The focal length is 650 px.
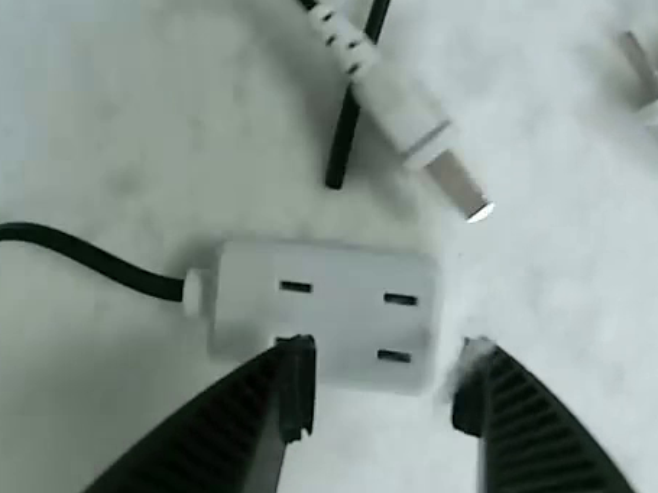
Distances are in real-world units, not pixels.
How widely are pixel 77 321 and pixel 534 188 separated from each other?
0.112 m

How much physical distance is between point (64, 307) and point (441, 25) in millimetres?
110

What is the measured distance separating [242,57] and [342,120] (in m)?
0.027

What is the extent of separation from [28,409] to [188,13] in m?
0.103

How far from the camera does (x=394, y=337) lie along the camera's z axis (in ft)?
0.483

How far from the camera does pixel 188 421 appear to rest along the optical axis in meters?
0.107

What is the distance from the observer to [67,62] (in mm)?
156

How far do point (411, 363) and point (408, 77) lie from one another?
0.209 feet

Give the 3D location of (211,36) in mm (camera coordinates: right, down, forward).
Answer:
(-26, -47, 152)

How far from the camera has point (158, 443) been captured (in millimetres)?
102

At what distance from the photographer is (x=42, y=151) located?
0.158 meters

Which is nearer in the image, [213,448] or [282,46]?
[213,448]

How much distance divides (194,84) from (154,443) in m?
0.085

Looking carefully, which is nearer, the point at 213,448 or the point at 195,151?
the point at 213,448

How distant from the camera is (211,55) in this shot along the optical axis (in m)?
0.152

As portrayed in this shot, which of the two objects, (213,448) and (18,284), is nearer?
(213,448)

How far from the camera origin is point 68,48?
0.156 m

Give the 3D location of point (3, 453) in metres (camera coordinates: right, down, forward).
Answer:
(-0.081, 0.052, 0.165)

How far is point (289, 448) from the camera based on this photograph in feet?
0.514

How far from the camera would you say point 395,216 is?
0.491 feet

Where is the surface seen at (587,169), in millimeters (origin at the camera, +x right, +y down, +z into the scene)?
(58, -17, 144)
